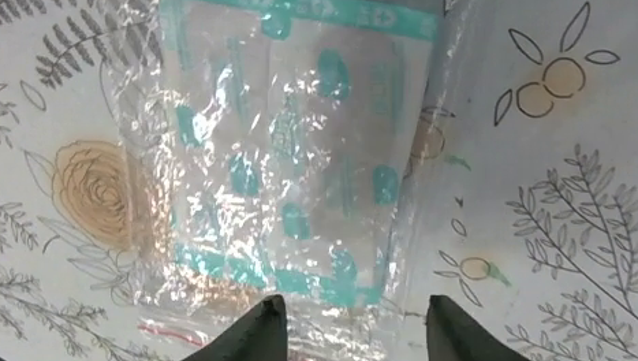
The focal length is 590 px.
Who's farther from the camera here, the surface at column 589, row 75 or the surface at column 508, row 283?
the surface at column 508, row 283
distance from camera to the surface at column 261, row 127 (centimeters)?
about 16.1 cm
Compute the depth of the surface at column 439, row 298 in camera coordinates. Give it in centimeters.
about 14.3 cm
